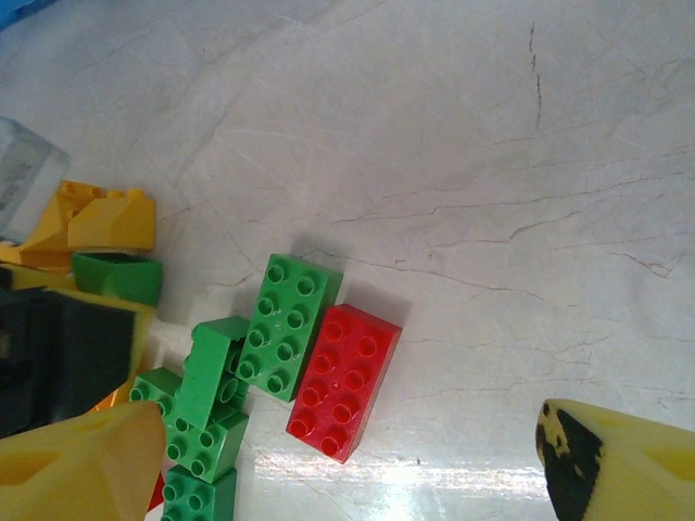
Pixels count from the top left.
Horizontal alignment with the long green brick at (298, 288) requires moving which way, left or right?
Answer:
Left.
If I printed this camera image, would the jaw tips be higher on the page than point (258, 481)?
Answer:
Yes.
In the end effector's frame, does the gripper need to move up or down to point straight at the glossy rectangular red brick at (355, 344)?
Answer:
Down.
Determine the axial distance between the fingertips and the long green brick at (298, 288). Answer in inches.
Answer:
Roughly 3.9 in.
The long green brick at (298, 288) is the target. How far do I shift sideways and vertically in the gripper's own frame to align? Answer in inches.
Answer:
0.9 in left and 0.9 in down.
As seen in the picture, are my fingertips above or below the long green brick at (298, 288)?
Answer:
Below.
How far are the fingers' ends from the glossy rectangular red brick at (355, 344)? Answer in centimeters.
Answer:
Roughly 9.2 cm.
